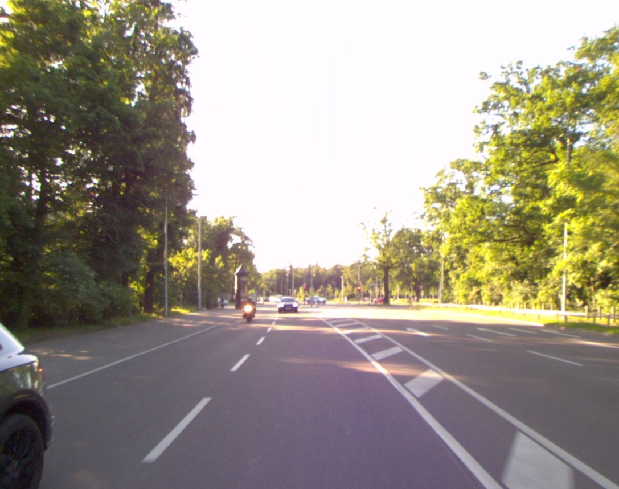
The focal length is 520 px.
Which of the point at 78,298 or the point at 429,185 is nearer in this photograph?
the point at 78,298

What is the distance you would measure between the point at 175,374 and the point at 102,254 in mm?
18019

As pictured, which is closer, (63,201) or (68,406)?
(68,406)

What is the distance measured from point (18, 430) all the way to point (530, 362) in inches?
417

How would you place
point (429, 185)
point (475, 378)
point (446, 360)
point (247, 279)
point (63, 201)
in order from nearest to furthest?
point (475, 378) → point (446, 360) → point (63, 201) → point (247, 279) → point (429, 185)

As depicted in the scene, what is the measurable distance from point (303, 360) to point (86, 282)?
15.1 m

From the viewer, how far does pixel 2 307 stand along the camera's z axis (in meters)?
27.5

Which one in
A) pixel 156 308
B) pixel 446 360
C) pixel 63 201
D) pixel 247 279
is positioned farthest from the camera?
pixel 247 279

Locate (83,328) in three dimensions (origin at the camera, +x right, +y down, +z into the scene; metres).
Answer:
(-10.61, 4.08, 24.58)

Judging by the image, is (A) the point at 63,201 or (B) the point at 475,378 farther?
(A) the point at 63,201

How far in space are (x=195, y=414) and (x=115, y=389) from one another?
2994mm

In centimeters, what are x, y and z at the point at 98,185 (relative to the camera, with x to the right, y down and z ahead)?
(-1107, -296, 2832)

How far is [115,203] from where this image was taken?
88.7 ft

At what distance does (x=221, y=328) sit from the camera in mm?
26565

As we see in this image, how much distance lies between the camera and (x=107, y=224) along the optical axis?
26.3 m

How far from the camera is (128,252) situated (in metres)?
27.8

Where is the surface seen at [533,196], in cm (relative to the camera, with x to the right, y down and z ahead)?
(1495, -309, 3452)

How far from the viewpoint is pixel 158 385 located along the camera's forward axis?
392 inches

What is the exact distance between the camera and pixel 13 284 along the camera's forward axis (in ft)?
83.1

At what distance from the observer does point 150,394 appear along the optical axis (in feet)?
29.2

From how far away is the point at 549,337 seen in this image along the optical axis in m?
17.9

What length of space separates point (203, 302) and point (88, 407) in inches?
1750

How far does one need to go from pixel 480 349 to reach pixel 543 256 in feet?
91.1
